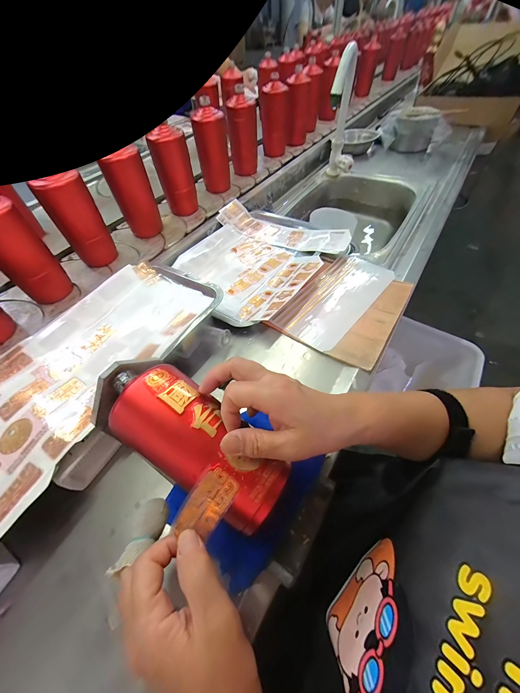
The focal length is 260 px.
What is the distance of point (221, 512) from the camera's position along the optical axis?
0.209 metres

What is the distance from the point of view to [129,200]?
1.801 ft

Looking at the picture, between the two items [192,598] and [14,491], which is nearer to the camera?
[192,598]

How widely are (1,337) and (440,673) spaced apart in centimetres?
64.7

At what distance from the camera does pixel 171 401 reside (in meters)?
0.233

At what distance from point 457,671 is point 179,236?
0.705 meters

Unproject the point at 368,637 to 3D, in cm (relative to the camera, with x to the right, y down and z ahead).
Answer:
(8.2, 21.9, 19.3)

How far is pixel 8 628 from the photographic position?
0.826 ft

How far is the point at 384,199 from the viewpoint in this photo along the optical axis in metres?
0.769

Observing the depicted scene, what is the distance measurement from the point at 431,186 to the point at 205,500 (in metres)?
0.945

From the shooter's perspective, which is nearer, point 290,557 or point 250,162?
point 290,557

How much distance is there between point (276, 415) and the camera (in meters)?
0.208

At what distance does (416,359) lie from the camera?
3.367ft

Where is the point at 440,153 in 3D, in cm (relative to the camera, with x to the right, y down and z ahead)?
(59.6, -63.6, 84.0)

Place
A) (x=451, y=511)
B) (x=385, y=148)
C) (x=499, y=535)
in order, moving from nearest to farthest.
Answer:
(x=499, y=535) → (x=451, y=511) → (x=385, y=148)

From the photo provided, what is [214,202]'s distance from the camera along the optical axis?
0.703 metres

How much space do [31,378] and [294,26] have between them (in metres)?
2.666

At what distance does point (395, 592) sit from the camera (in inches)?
7.64

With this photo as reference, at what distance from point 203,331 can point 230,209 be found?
15.42 inches

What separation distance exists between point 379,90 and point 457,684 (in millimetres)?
1841

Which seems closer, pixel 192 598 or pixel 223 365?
pixel 192 598

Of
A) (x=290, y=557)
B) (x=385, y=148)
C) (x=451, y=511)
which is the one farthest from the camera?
(x=385, y=148)

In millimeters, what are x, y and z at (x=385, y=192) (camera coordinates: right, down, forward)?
(372, -456, 757)
